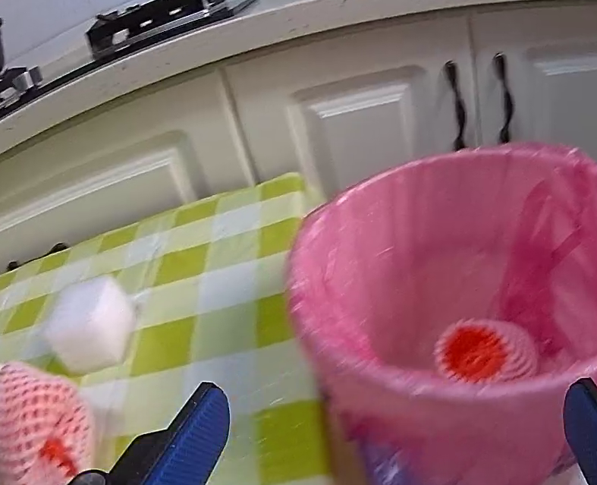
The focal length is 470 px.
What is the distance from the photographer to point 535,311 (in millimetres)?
385

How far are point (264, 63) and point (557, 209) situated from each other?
0.36m

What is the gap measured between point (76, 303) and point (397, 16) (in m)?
0.44

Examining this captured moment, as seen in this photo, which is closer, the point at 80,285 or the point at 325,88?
the point at 80,285

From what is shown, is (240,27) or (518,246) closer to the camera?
(518,246)

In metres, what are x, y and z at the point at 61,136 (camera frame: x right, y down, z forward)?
(-0.313, -0.137, 0.543)

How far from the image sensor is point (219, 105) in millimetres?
539

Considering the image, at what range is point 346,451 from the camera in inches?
10.27

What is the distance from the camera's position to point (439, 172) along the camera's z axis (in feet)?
1.17

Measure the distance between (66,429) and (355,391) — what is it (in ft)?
0.65

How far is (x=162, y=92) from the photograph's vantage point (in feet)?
1.72

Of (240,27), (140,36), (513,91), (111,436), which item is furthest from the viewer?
(140,36)

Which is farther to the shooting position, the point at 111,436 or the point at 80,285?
the point at 80,285

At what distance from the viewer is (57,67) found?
3.299ft

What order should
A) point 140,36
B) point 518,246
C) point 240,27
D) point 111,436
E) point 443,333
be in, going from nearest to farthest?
1. point 111,436
2. point 518,246
3. point 443,333
4. point 240,27
5. point 140,36

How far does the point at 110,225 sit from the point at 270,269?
31.7 cm

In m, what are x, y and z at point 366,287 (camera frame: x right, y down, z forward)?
(0.053, 0.035, 0.363)

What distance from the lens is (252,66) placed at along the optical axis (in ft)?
1.69

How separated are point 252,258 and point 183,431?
1.147 ft

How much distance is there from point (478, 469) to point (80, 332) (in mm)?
309

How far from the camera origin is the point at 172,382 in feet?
1.10

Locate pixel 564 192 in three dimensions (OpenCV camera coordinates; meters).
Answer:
(0.197, -0.040, 0.309)

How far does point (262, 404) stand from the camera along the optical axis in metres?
0.30
